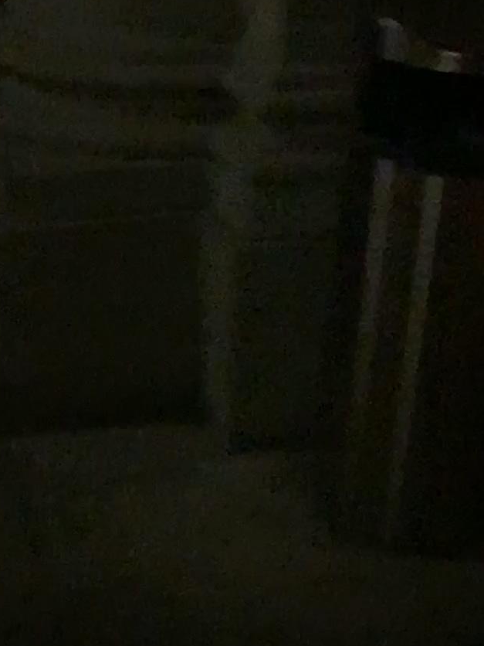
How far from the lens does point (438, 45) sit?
200 cm

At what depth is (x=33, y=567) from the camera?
2312 mm

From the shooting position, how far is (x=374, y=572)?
7.67ft

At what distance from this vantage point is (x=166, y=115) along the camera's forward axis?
261cm

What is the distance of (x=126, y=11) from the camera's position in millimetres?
2546

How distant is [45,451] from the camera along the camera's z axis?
264 centimetres

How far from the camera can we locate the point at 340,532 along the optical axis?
2393 millimetres

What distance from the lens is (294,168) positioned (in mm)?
2449

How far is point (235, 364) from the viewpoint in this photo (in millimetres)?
2638
